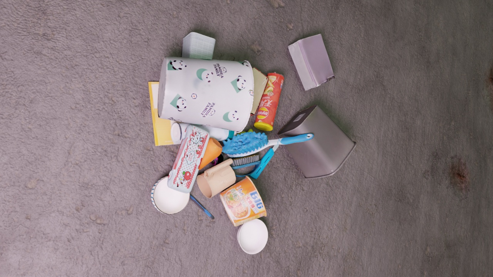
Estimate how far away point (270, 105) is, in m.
1.286
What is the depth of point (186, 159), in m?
1.038
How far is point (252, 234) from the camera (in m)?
1.194
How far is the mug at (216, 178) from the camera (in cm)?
115.6
